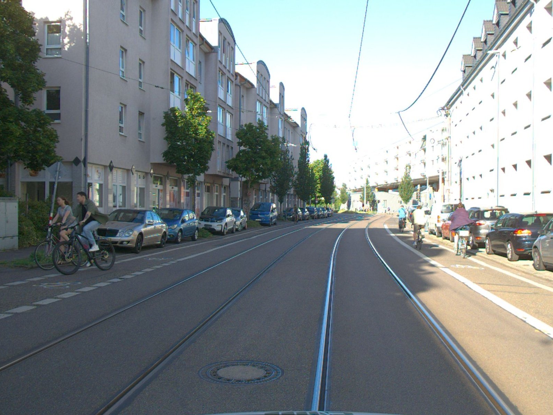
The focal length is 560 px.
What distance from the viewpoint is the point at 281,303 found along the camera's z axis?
29.2 ft

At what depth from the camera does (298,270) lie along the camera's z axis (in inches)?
533

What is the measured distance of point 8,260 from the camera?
610 inches

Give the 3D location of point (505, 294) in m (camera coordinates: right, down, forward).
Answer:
(4.23, 1.53, 10.31)

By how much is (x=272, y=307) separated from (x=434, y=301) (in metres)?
2.81

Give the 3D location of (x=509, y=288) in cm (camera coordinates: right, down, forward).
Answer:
(466, 155, 1111)

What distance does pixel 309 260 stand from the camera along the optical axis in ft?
52.8

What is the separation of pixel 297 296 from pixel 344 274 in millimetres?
3348

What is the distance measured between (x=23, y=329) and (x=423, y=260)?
12.2 m

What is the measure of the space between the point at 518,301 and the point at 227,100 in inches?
1535

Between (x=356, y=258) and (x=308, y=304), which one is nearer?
(x=308, y=304)

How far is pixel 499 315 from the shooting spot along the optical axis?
8.08 meters

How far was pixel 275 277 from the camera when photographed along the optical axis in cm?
1223

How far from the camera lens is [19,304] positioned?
8646 millimetres

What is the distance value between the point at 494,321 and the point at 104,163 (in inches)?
849

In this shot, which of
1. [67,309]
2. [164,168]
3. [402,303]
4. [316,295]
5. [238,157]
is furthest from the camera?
[238,157]

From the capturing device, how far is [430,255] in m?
18.9

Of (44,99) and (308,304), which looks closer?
(308,304)

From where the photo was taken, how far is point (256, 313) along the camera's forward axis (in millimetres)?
8067

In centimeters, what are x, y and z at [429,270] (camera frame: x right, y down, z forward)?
(376, 149, 1373)

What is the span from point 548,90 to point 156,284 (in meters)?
20.7

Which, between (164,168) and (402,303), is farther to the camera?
(164,168)

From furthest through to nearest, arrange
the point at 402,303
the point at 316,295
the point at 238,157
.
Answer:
1. the point at 238,157
2. the point at 316,295
3. the point at 402,303
